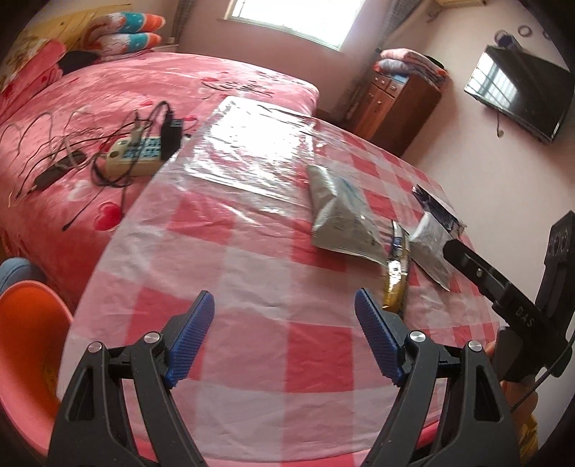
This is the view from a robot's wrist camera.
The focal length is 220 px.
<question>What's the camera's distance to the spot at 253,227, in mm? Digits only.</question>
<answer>205</answer>
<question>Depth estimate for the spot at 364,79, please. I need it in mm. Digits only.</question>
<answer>1902</answer>
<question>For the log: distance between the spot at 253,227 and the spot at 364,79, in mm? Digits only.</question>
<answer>2597</answer>
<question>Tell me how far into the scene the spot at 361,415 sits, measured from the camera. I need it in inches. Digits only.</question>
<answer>4.7</answer>
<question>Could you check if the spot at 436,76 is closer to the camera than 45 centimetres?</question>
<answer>No.</answer>
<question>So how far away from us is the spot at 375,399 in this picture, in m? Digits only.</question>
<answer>0.132</answer>
